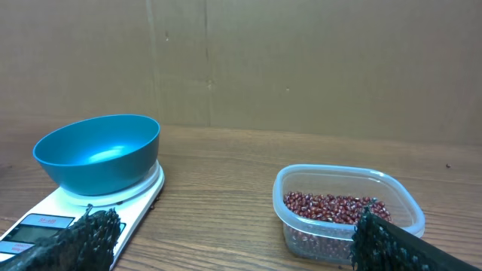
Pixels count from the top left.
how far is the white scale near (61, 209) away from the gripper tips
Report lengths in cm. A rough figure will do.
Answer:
35
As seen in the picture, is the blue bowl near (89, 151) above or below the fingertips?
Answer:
above
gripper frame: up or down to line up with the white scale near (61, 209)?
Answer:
down
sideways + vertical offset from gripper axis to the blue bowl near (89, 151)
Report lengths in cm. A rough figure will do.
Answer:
left by 26 / down by 13
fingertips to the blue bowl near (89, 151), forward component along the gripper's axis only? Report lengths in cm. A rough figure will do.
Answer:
29
